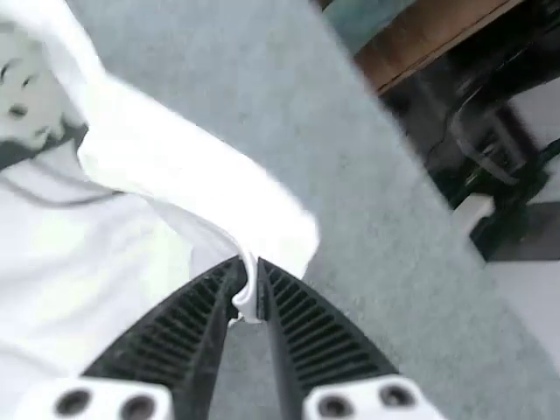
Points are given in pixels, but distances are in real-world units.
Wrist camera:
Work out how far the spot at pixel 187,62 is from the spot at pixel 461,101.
113.0cm
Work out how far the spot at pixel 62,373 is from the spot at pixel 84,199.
10.3cm
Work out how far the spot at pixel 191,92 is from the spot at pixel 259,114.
5.5cm
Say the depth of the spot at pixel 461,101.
121.1cm
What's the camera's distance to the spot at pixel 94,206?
24.6cm
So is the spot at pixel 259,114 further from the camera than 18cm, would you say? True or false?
true
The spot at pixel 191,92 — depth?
29.5cm
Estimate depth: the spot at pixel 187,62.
29.7cm
